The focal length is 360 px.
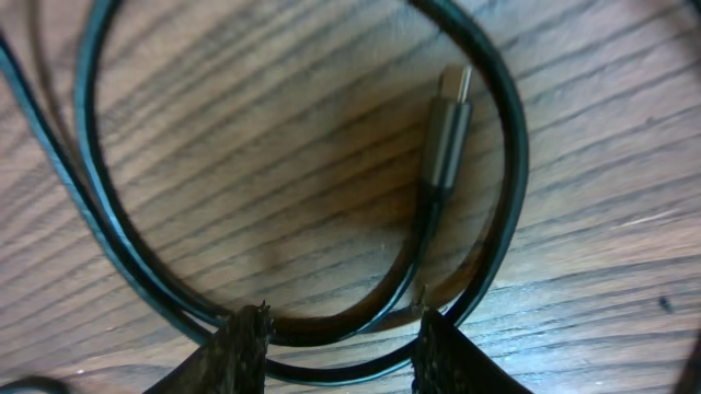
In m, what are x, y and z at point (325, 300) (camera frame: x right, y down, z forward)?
(-0.007, 0.034, 0.113)

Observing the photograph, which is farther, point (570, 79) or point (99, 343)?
point (99, 343)

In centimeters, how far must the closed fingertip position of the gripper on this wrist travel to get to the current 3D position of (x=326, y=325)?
2.3

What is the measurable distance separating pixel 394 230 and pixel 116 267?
96mm

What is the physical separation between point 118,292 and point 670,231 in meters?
0.17

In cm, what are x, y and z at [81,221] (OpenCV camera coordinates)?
(-9.1, 0.9, 12.1)

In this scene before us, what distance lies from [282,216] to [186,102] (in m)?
0.04

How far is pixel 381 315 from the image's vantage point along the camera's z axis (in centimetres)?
11.0

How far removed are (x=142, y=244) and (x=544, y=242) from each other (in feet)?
0.41

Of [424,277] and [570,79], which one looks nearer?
[570,79]

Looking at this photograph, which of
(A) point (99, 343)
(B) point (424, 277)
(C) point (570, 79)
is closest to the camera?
(C) point (570, 79)

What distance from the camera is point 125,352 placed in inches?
5.28

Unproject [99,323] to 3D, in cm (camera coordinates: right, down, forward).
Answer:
(-9.3, 4.8, 13.2)

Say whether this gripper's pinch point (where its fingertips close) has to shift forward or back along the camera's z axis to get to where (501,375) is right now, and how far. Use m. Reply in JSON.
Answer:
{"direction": "back", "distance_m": 0.035}

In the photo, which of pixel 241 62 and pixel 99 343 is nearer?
pixel 241 62

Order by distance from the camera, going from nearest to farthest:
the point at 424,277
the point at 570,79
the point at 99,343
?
the point at 570,79 → the point at 424,277 → the point at 99,343

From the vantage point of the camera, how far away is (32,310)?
0.14 metres

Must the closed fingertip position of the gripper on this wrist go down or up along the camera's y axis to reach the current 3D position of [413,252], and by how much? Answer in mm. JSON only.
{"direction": "up", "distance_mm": 18}

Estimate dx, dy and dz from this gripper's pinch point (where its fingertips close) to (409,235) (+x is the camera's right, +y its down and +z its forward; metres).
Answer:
(0.018, -0.023, 0.008)

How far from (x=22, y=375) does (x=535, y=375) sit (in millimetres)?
198

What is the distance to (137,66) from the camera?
0.336 feet

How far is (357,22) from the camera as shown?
90mm

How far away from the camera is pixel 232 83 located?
9.9 centimetres

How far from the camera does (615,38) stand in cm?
8.2

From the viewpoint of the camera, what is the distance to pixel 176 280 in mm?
121

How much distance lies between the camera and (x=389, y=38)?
0.09m

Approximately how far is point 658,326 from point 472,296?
0.169 ft
